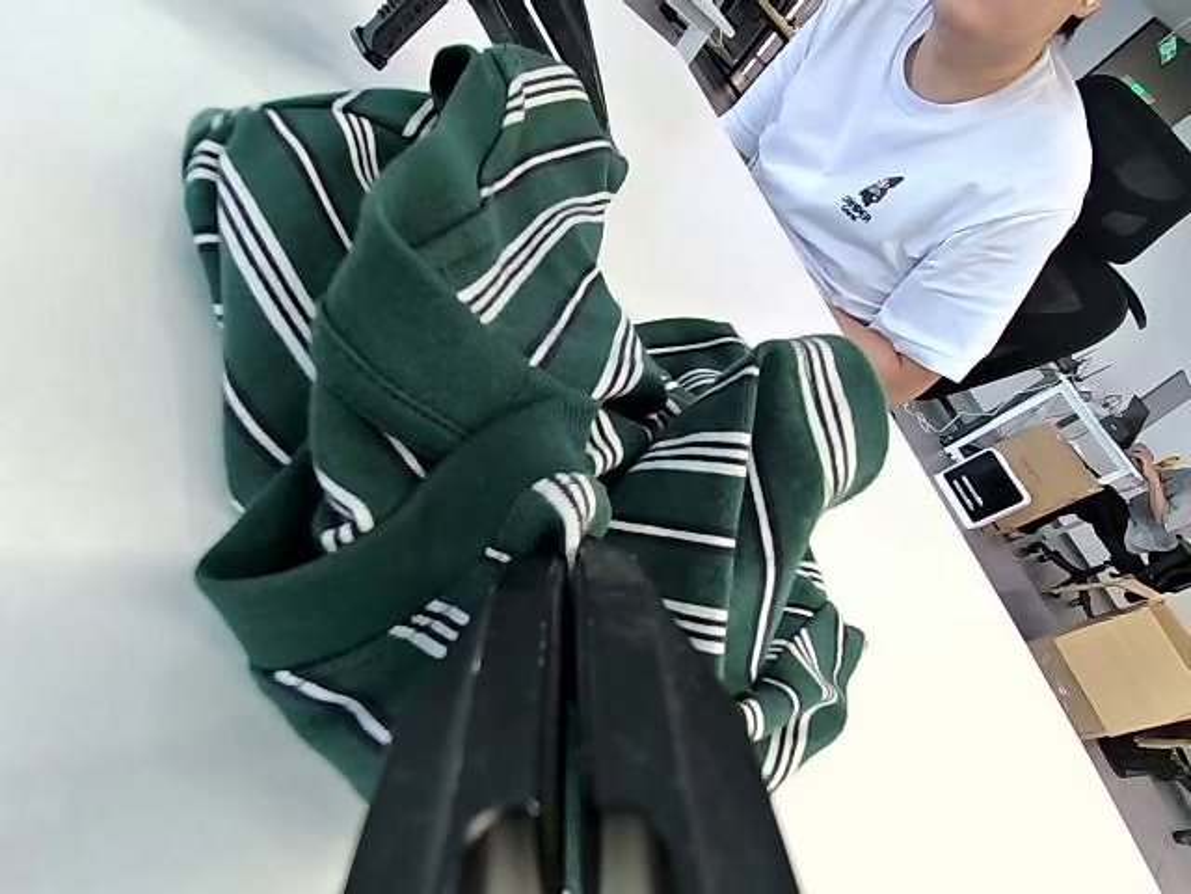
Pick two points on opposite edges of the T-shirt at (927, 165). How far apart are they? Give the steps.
Physical size ≈ 44.0 cm
Edge pixels: (777, 57), (1049, 253)
Apparent size = √((1049 - 777)² + (253 - 57)²) = 335 px
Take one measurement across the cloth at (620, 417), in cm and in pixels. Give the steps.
Physical size ≈ 15.4 cm
Edge pixels: (226, 426), (884, 411)
Apparent size = √((884 - 226)² + (426 - 411)²) = 658 px
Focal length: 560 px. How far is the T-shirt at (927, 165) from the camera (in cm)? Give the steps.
Distance from the camera = focal length · physical size / apparent size = 560 · 44.0 / 335 = 73.6 cm
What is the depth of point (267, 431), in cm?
12.8
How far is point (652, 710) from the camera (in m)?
0.062
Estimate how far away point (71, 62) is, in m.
0.162
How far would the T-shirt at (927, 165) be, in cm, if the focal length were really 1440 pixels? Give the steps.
Distance from the camera = focal length · physical size / apparent size = 1440 · 44.0 / 335 = 189.1 cm
